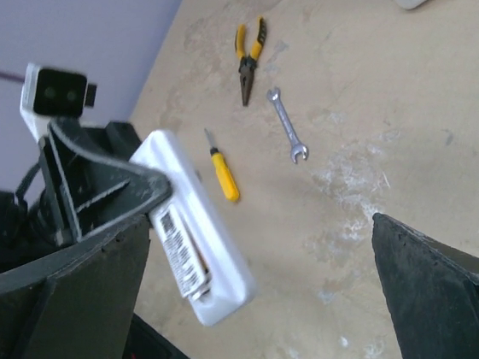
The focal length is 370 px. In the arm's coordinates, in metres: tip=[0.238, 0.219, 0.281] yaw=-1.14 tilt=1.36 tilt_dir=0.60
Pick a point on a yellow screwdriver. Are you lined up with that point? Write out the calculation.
Yellow screwdriver: at (224, 175)
Spot straight below the gripper: (438, 297)
Error right in the image ≈ -0.245 m
Error up in the image ≈ 0.181 m
Image right, in the arm's axes = (cos(yaw), sin(yaw)) = (cos(-1.14), sin(-1.14)) = (0.418, -0.909)
Image up, in the arm's axes = (-sin(yaw), cos(yaw)) = (0.909, 0.418)
Move = error right × image right + error up × image up = -0.245 × (0.418, -0.909) + 0.181 × (0.909, 0.418) = (0.062, 0.298) m
Target = tip + move = (0.238, 0.219) + (0.062, 0.298) = (0.300, 0.517) m
Length of the move = √(0.062² + 0.298²) = 0.304 m
Lined up (within 0.02 m)? 0.304 ≥ 0.02, so no
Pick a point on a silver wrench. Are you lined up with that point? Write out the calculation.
Silver wrench: at (300, 149)
Spot straight below the gripper: (438, 297)
Error right in the image ≈ -0.129 m
Error up in the image ≈ 0.191 m
Image right, in the arm's axes = (cos(yaw), sin(yaw)) = (cos(-1.14), sin(-1.14)) = (0.418, -0.909)
Image up, in the arm's axes = (-sin(yaw), cos(yaw)) = (0.909, 0.418)
Move = error right × image right + error up × image up = -0.129 × (0.418, -0.909) + 0.191 × (0.909, 0.418) = (0.120, 0.197) m
Target = tip + move = (0.238, 0.219) + (0.120, 0.197) = (0.358, 0.416) m
Length of the move = √(0.120² + 0.197²) = 0.231 m
Lined up (within 0.02 m)? 0.231 ≥ 0.02, so no
